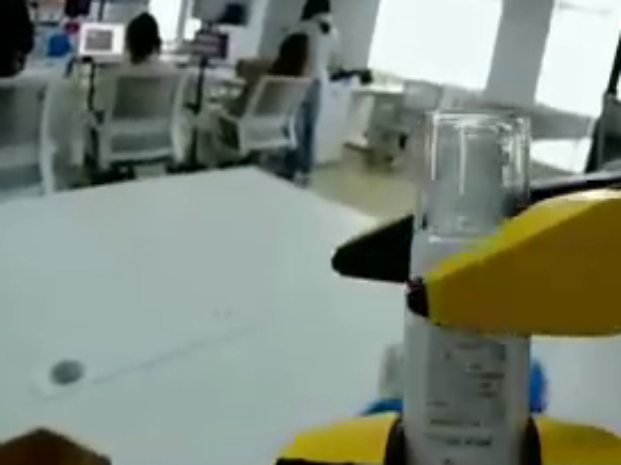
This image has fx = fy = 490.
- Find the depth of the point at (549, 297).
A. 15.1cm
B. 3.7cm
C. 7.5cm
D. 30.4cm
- C
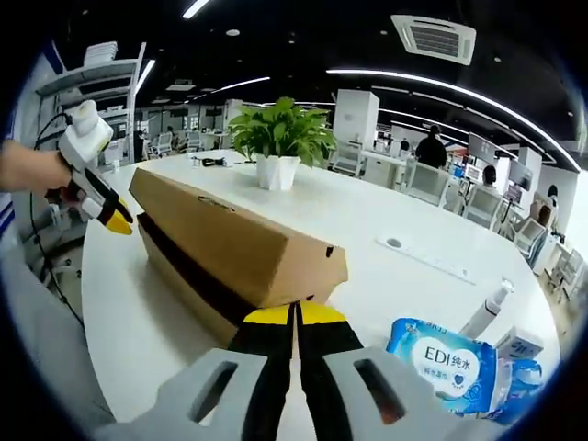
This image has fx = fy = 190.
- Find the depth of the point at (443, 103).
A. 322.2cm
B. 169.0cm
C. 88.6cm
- A
